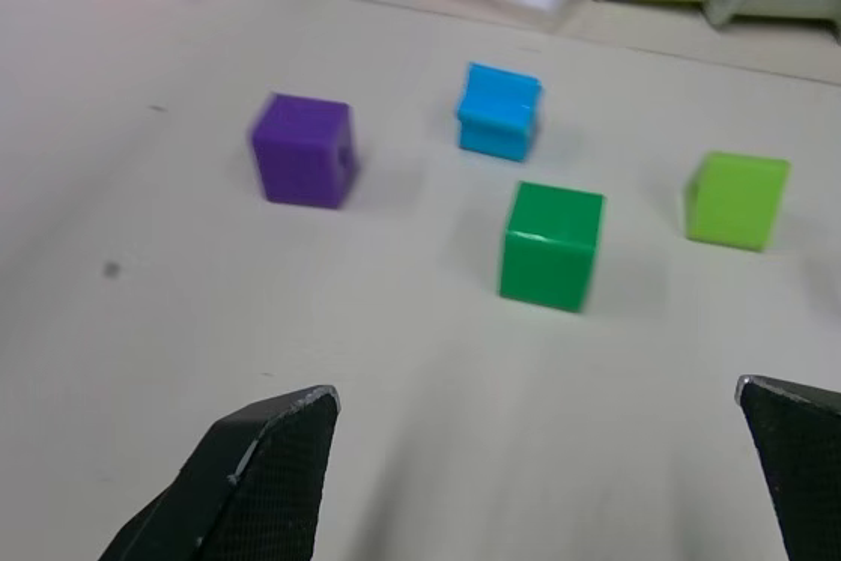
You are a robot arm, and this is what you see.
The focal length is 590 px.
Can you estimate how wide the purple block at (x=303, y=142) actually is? 3.9 centimetres
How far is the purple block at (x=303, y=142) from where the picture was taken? 21.8 centimetres
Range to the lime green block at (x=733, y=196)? 22.9 centimetres
